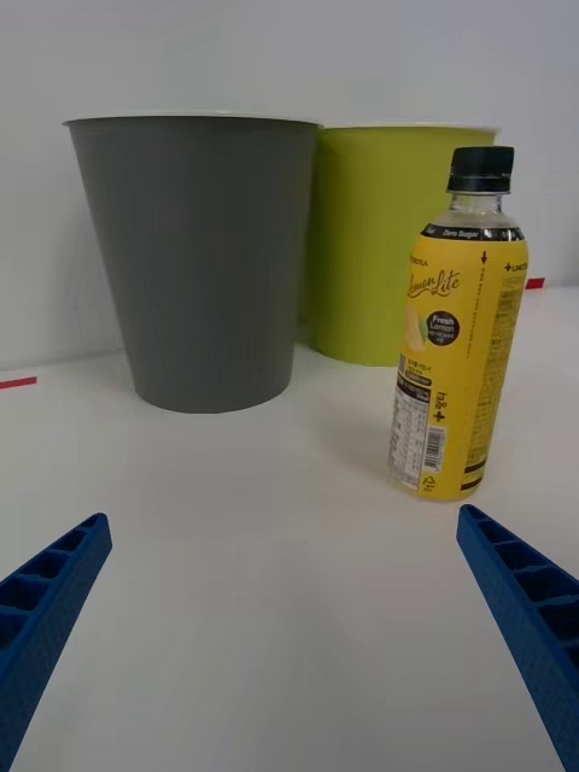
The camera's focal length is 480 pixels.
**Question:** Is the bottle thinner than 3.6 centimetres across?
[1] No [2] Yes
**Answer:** 1

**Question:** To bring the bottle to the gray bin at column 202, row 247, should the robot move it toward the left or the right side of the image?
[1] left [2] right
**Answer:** 1

